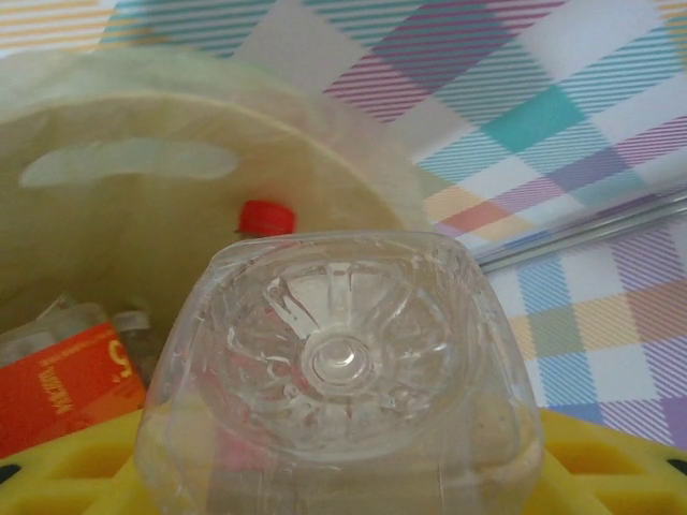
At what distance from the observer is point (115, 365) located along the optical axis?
0.519 ft

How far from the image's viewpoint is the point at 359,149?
0.676ft

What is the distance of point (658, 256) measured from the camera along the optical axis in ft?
2.287

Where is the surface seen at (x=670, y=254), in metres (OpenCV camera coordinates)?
(0.547, -0.007, 0.685)

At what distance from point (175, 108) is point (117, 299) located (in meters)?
0.234

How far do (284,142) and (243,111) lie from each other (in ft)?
0.086

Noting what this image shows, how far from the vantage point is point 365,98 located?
0.409 m

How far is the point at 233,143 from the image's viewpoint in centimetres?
18.8

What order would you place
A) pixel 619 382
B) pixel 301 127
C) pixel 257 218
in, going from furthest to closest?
pixel 619 382
pixel 257 218
pixel 301 127

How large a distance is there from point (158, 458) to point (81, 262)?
22.9 cm

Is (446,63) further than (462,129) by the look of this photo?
No

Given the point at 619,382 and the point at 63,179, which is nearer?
the point at 63,179

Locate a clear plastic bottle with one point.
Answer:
(341, 365)

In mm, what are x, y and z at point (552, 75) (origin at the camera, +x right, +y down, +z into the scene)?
(206, -176, 399)

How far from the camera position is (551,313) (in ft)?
2.650

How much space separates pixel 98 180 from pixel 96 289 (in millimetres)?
160

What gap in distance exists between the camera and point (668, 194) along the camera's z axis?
0.668 meters

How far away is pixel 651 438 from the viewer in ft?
2.172
